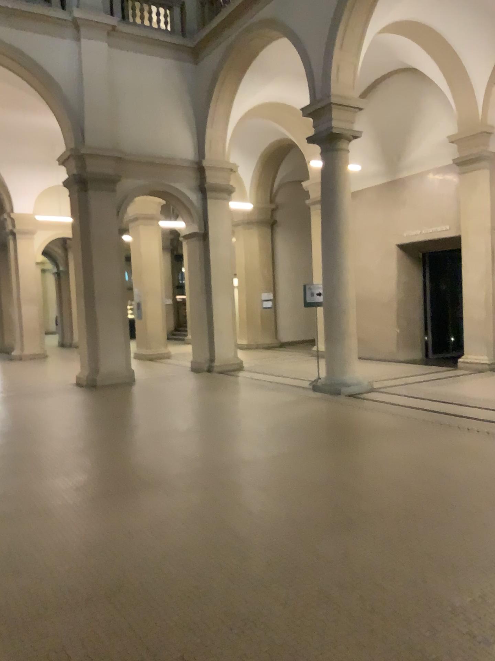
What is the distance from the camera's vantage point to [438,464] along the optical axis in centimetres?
485

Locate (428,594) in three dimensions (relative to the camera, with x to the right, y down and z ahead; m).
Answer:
(0.95, 1.41, 2.88)

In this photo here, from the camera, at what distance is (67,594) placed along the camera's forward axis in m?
3.03

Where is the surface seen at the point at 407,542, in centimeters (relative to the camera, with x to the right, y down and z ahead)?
(101, 138, 348)

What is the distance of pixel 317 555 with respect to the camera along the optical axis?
3.35 metres

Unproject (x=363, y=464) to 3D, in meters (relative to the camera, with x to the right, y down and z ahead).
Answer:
(1.05, 1.27, 4.94)

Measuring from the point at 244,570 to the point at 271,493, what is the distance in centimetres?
122

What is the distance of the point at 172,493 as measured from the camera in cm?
449

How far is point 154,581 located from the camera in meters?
3.12

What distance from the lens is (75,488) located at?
4.70 meters

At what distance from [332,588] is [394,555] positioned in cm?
55

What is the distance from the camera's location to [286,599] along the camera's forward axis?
2.89m

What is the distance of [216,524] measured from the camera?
12.6ft

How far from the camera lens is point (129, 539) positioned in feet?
12.0
